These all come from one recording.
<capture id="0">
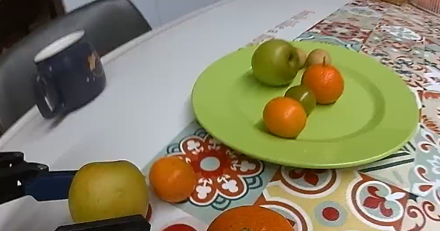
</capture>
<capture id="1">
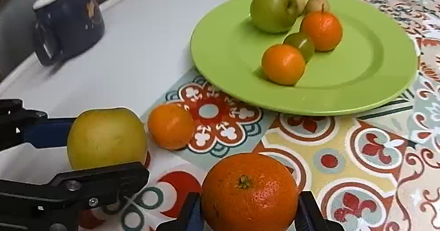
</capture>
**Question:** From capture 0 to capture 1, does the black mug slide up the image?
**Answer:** yes

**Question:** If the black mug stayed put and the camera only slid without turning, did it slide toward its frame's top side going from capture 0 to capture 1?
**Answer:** no

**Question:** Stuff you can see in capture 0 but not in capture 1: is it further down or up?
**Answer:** up

